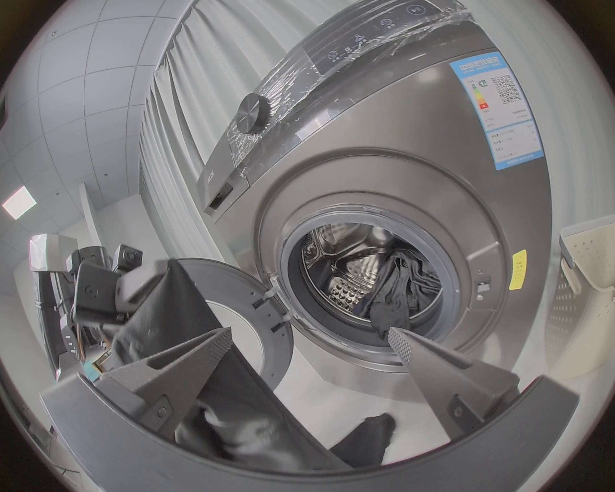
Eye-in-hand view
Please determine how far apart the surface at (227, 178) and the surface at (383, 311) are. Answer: About 17.6 inches, straight-line.
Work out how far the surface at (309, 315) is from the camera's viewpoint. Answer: Somewhere near 14.9 inches.
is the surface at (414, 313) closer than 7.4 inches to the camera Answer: no
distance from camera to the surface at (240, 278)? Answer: Roughly 13.8 inches from the viewpoint.
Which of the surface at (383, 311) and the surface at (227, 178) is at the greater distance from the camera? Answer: My answer is the surface at (383, 311).
